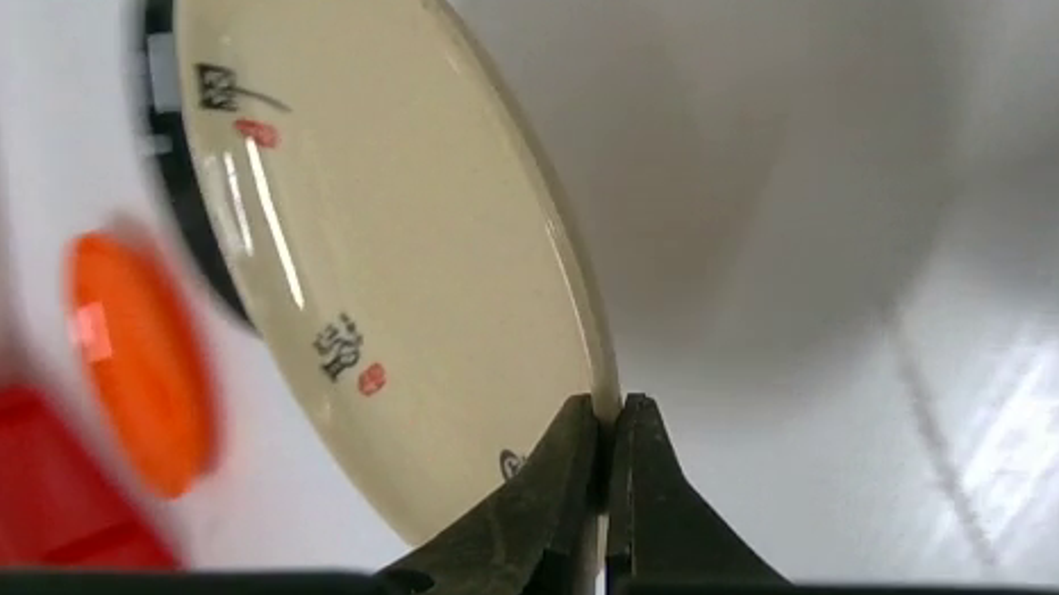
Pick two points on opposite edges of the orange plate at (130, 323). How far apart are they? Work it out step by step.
Physical size ≈ 13.3 cm
Opposite edges: (92, 234), (192, 480)
Size in pixels = √((192 - 92)² + (480 - 234)²) = 266 px
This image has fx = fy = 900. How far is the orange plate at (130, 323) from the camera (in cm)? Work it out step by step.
Depth = focal length × physical size / size in pixels = 900 × 13.3 / 266 = 45.0 cm
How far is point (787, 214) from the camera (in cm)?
19.3
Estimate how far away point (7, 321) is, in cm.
66.5
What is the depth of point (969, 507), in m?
0.18
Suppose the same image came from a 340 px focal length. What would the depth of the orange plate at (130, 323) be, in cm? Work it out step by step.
Depth = focal length × physical size / size in pixels = 340 × 13.3 / 266 = 17.0 cm
